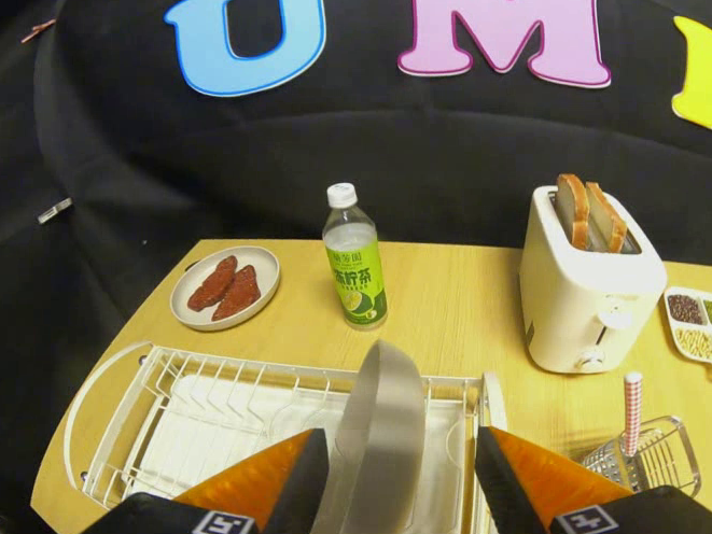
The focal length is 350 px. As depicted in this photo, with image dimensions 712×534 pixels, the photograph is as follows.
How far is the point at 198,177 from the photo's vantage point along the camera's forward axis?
0.692m

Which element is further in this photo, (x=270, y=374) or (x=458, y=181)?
(x=458, y=181)

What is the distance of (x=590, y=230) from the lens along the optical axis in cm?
32.9

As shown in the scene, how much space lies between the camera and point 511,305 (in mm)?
467

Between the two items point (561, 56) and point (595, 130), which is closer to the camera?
point (561, 56)

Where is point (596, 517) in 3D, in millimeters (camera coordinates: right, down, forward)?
(54, 67, 47)

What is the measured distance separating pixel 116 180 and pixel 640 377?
1036mm

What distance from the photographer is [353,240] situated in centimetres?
38.9

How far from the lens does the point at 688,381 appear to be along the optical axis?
0.276m

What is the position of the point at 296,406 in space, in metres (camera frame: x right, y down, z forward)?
(-0.072, 0.180, 0.372)

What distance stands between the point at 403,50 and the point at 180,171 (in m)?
0.531

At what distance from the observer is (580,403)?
312 millimetres

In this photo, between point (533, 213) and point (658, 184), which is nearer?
point (533, 213)

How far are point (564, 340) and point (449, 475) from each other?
19.9cm

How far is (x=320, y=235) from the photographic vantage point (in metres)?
0.727

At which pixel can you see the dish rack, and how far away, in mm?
(138, 411), 389 mm

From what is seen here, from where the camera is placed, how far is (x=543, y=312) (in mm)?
335

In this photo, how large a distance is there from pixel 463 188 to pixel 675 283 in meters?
0.437
